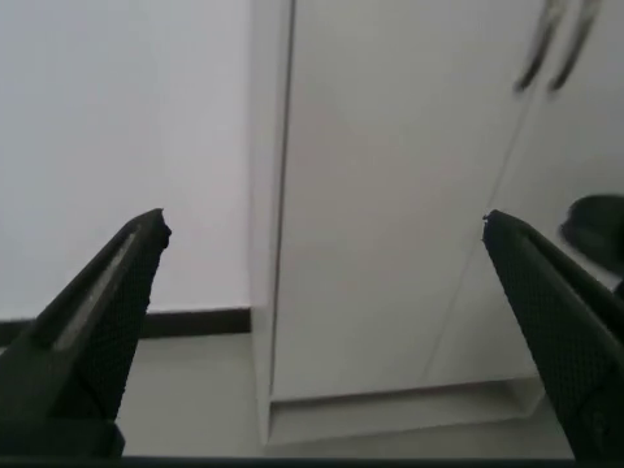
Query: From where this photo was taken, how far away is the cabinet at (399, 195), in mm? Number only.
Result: 513
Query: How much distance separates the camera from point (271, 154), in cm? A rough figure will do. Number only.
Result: 45
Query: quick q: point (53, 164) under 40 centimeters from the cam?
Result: No.
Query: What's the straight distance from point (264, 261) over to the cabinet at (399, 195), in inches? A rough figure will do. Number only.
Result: 8
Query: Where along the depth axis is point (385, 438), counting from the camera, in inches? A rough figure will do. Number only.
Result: 31
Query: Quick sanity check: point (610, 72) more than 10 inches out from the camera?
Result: Yes.
